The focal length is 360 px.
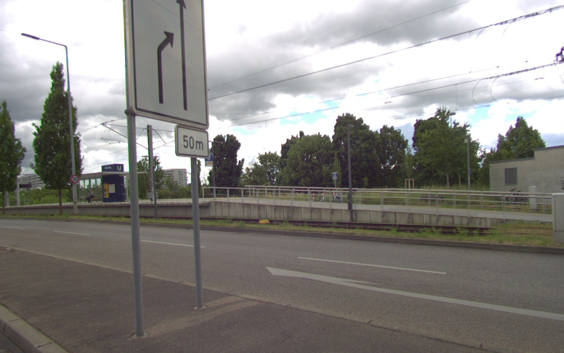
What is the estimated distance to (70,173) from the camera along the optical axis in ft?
81.7

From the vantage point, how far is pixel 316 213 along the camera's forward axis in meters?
19.4

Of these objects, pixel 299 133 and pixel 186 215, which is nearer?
pixel 186 215

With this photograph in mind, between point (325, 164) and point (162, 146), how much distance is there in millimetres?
22677

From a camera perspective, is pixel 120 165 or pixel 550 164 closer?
pixel 550 164

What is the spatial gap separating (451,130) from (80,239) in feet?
95.0

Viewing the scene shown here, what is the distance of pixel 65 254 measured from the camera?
9.26 metres

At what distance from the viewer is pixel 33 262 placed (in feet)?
23.0

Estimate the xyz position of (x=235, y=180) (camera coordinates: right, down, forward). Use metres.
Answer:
(-7.37, 0.61, 57.21)

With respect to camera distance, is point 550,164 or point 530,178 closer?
point 550,164

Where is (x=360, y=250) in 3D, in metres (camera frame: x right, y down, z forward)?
(1.96, 1.80, 9.12)

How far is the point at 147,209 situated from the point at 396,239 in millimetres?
22310

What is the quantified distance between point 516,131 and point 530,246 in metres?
40.9

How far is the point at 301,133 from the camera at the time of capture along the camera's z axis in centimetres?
5175

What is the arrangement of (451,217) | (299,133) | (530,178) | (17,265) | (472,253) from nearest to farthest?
(17,265), (472,253), (451,217), (530,178), (299,133)

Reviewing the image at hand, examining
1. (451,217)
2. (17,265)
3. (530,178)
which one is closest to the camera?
(17,265)

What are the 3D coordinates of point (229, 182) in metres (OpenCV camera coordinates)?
(-8.42, 0.96, 57.32)

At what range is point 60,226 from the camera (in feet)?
58.7

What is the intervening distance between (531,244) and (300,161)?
34.8 m

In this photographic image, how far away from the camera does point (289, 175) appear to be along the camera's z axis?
45767mm

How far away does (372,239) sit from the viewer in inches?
416

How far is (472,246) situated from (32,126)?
2697cm

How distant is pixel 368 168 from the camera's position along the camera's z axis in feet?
155
